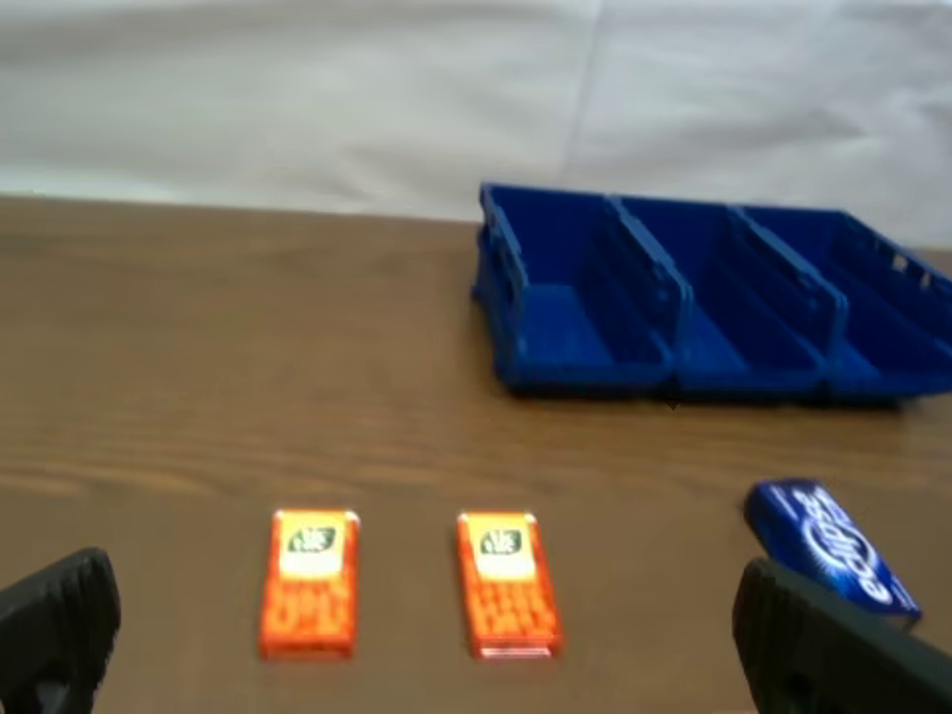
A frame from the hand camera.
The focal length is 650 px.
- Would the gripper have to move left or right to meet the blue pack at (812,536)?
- Right.
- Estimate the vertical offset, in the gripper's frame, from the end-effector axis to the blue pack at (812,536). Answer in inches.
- Down by 5.2 inches.
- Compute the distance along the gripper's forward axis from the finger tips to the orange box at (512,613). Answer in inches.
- 4.8 inches.
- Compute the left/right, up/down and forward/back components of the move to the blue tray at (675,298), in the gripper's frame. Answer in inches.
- Right by 5.3 inches, down by 2.4 inches and forward by 11.4 inches.
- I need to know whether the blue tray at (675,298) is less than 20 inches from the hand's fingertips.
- Yes.
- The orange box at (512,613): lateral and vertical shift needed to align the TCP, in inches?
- Right by 1.3 inches and down by 5.4 inches.
